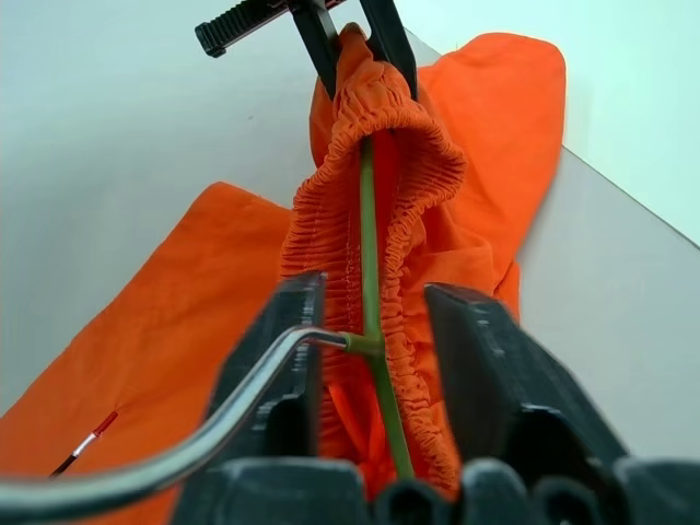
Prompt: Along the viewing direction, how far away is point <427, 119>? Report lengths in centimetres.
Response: Close to 12.4cm.

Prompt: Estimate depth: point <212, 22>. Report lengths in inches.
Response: Roughly 6.8in from the viewpoint.

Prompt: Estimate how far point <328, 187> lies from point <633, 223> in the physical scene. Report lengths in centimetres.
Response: I get 25.8cm.

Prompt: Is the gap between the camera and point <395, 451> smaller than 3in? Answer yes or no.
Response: No.

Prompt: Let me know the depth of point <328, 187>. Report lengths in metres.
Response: Point <328, 187> sits about 0.128m away.

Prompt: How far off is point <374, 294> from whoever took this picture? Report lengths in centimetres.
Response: Its depth is about 11.6cm.

